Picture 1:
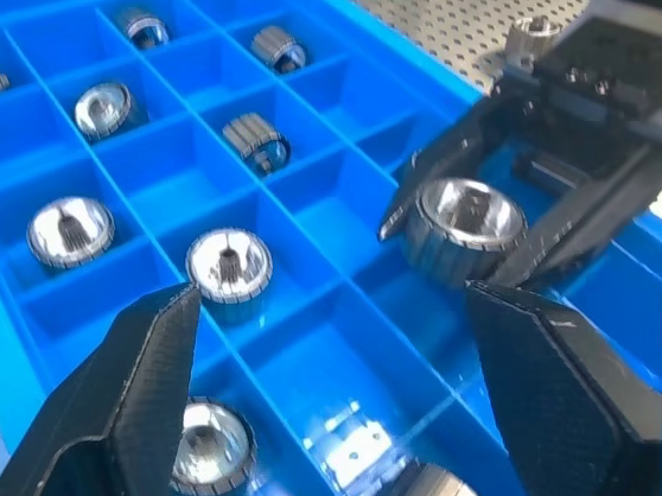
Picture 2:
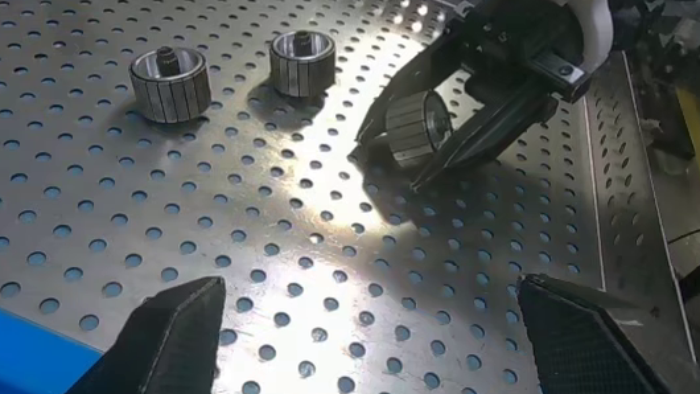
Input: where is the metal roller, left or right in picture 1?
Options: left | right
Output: right
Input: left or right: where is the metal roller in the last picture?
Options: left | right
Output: left
